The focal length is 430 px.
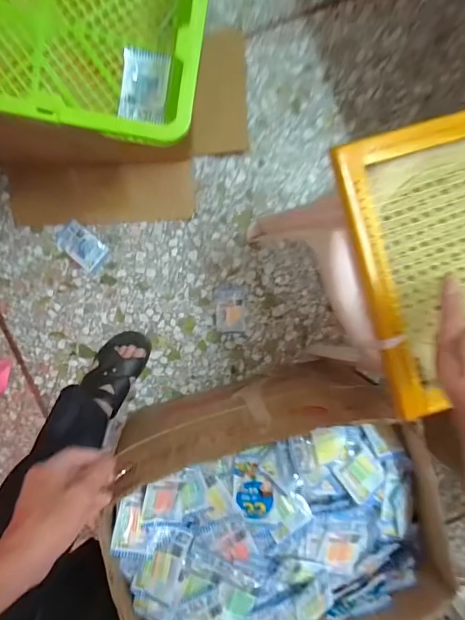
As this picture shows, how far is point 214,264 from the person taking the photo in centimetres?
97.3

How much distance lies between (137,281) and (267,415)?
464 millimetres

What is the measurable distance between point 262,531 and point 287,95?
2.878ft

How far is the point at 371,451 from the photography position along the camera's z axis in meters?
0.664

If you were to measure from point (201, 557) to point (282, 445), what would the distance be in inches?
8.00

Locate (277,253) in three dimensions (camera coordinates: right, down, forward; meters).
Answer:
(0.103, -0.129, 0.978)

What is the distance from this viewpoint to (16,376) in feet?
3.154

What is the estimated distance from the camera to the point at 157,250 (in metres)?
0.961

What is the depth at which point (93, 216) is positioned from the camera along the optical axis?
3.112 ft

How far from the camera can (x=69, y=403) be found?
2.693 feet

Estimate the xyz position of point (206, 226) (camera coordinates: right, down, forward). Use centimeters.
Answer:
(-5.8, -18.9, 96.3)

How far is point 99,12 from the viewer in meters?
0.629

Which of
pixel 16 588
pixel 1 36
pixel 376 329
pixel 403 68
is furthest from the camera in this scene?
pixel 403 68

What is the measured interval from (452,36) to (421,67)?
0.330 feet

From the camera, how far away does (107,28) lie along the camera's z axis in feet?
2.081

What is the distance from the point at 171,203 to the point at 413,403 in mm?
673

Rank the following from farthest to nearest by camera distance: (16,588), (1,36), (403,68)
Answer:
1. (403,68)
2. (1,36)
3. (16,588)

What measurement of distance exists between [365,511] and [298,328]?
442mm

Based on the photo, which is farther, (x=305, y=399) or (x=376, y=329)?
(x=305, y=399)

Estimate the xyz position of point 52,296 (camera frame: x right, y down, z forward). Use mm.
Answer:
(-401, -30, 950)

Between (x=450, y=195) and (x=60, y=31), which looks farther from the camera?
(x=60, y=31)

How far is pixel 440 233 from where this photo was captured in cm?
54.8

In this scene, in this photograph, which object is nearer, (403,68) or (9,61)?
(9,61)
